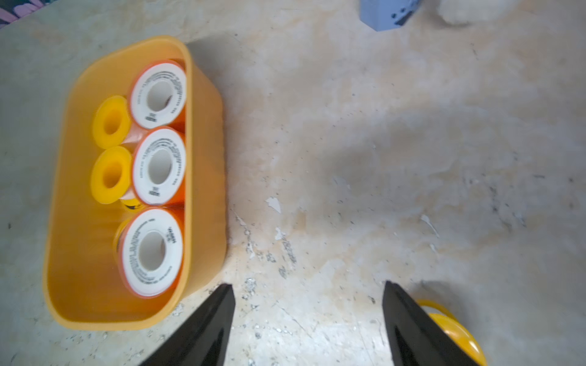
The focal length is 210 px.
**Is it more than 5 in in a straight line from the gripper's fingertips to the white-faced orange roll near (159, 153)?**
yes

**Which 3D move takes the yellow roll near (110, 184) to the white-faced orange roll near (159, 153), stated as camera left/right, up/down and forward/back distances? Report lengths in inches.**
2.6 in right, 1.1 in up, 0.9 in back

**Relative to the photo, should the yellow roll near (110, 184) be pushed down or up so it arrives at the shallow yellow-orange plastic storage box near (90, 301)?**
down

